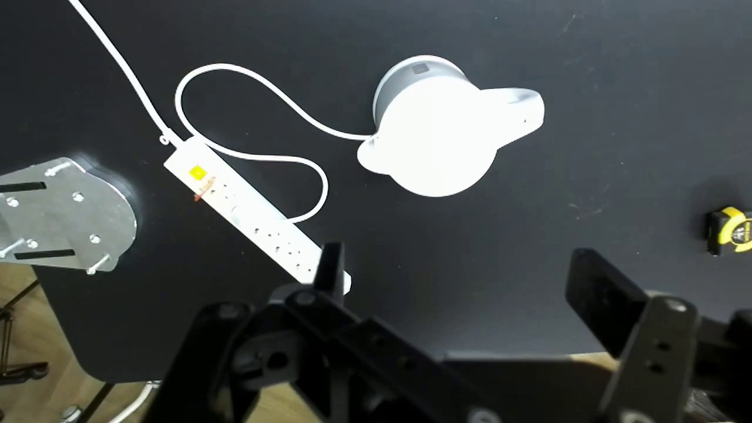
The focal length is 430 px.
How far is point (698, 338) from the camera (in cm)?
10.6
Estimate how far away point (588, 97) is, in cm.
58.4
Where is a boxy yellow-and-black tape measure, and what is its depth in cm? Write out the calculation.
Position in the image: (731, 231)
Opposite edges: (728, 206), (728, 245)
Apparent size = 245 - 206 = 39 px
Real size: about 5.7 cm
Distance = focal length * real size / apparent size = 430 * 5.7 / 39 = 62.8 cm
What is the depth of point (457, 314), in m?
0.736
